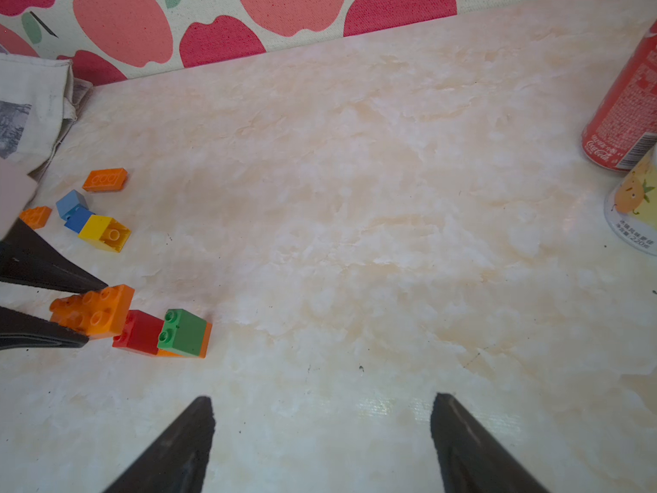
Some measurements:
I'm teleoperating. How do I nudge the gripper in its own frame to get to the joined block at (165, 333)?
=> The TCP reaches the joined block at (165, 333) after a tool-frame translation of 5.4 in to the left, 3.3 in down and 5.1 in forward.
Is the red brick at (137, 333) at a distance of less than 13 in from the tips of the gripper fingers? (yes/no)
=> Yes.
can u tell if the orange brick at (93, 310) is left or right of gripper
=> For the orange brick at (93, 310), it's left.
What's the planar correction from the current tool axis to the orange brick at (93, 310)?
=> Move the gripper 5.7 in to the left and 1.0 in down.
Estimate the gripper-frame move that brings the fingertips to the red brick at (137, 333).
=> Measured from the fingertips in the end effector's frame, the red brick at (137, 333) lies 6.2 in to the left, 3.3 in down and 5.0 in forward.
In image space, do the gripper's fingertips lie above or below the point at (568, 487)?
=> The gripper's fingertips appear above the point at (568, 487) in the picture.
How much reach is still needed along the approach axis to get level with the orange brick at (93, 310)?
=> Estimated 3.3 in.
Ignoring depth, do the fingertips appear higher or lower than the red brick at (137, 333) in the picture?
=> The fingertips are lower in the picture.
